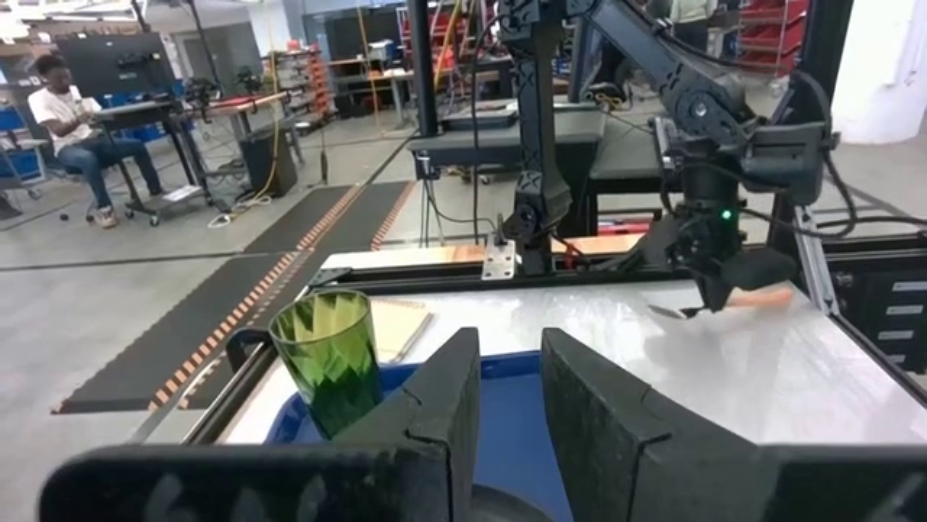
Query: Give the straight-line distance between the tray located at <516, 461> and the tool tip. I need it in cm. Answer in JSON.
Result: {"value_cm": 37.3}
